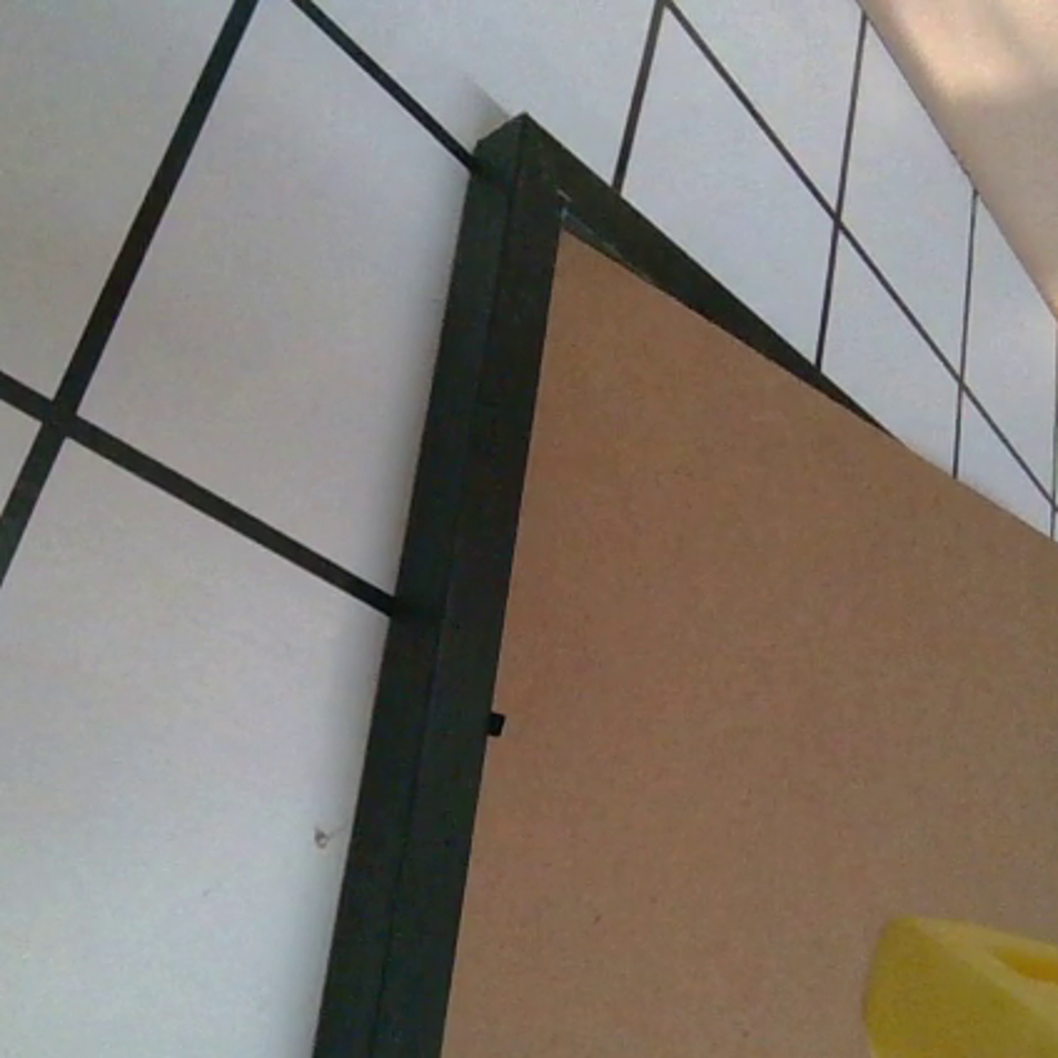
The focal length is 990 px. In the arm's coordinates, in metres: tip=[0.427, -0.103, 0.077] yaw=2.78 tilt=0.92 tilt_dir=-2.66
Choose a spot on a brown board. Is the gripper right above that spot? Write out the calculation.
Brown board: pixel (817, 699)
Going straight down, the gripper lands at: (96, 900)
Error right in the image ≈ 0.174 m
Error up in the image ≈ 0.036 m
Image right, in the arm's axes = (cos(yaw), sin(yaw)) = (cos(2.78), sin(2.78)) = (-0.935, 0.354)
Image up, in the arm's axes = (-sin(yaw), cos(yaw)) = (-0.354, -0.935)
Move = error right × image right + error up × image up = 0.174 × (-0.935, 0.354) + 0.036 × (-0.354, -0.935) = (-0.175, 0.028) m
Target = tip + move = (0.427, -0.103) + (-0.175, 0.028) = (0.252, -0.075) m
Distance to move = √((-0.175)² + 0.028²) = 0.177 m
Lined up (within 0.02 m)? 0.177 ≥ 0.02, so no
